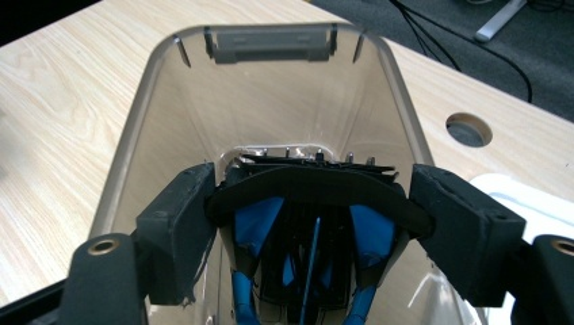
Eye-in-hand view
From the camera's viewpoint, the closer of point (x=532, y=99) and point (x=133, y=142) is point (x=133, y=142).
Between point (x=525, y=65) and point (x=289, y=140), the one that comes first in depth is point (x=289, y=140).
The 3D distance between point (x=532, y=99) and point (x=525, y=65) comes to 218 millimeters.
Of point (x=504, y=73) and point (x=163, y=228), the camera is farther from point (x=504, y=73).
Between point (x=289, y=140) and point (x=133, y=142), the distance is 179 millimeters.
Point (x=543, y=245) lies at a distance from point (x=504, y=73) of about 1591 millimeters.
